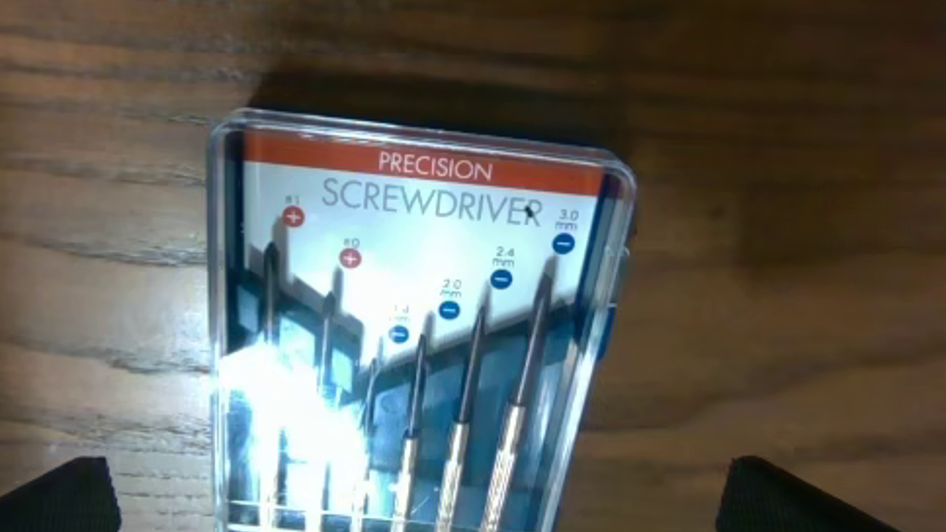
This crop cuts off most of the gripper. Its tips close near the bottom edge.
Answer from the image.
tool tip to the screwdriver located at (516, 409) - 4.3 cm
